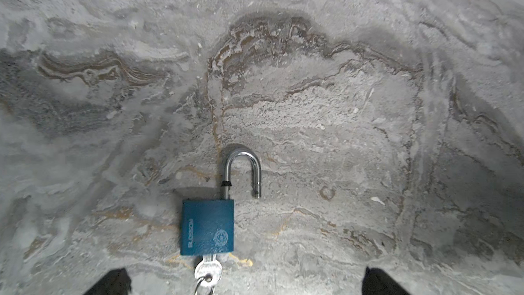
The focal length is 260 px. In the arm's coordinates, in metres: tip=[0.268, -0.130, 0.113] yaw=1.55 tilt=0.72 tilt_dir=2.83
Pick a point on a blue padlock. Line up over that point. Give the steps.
Blue padlock: pixel (208, 226)
Where the gripper would land: (212, 248)
Error right in the image ≈ -0.004 m
Error up in the image ≈ 0.014 m
Image right, in the arm's axes = (cos(yaw), sin(yaw)) = (cos(1.55), sin(1.55)) = (0.021, 1.000)
Image up, in the arm's axes = (-sin(yaw), cos(yaw)) = (-1.000, 0.021)
Move = error right × image right + error up × image up = -0.004 × (0.021, 1.000) + 0.014 × (-1.000, 0.021) = (-0.014, -0.004) m
New position = tip + move = (0.268, -0.130) + (-0.014, -0.004) = (0.254, -0.134) m
Distance to move = √((-0.014)² + (-0.004)²) = 0.015 m
Lined up before the move (within 0.02 m)? 0.015 < 0.02, so yes
